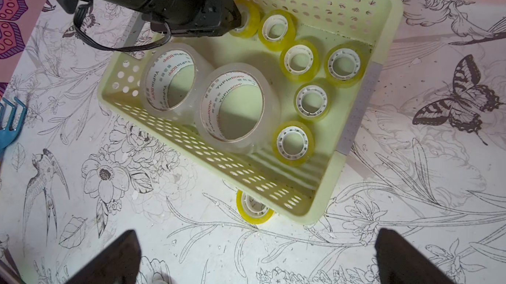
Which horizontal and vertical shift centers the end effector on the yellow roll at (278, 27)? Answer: Shift 0.025 meters to the right and 0.024 meters up.
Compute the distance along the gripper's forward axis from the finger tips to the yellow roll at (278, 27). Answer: About 0.291 meters along the axis.
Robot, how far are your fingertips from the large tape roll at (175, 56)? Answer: Approximately 0.303 meters.
